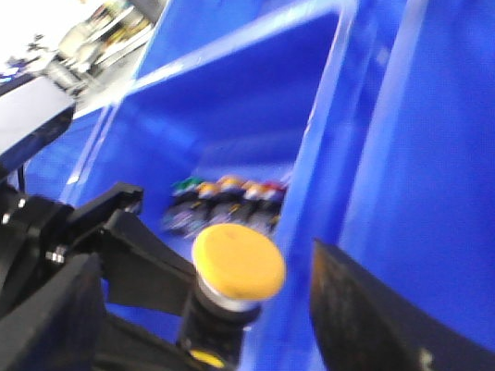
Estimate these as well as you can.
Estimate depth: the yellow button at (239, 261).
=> 166 mm
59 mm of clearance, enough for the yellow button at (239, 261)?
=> yes
